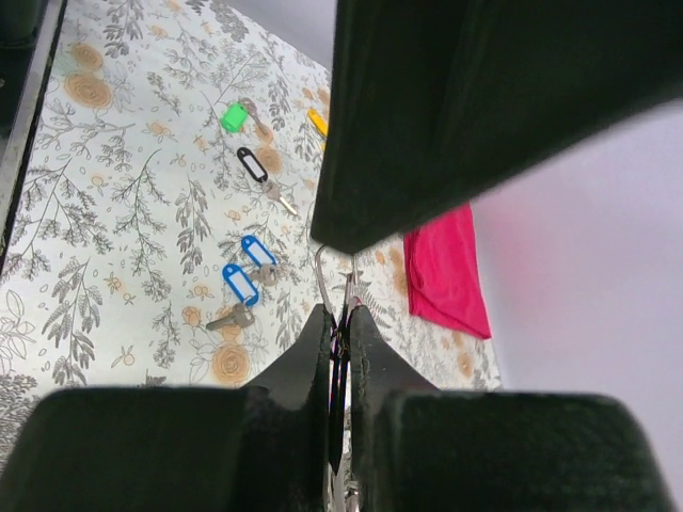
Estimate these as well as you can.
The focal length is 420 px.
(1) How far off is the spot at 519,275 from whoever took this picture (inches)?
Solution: About 30.5 inches
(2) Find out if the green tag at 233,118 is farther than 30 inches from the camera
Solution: No
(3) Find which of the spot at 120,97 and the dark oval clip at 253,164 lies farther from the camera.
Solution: The dark oval clip at 253,164
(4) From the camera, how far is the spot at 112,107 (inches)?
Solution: About 15.7 inches
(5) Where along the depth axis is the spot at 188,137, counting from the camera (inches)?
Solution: About 17.7 inches
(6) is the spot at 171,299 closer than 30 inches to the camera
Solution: Yes
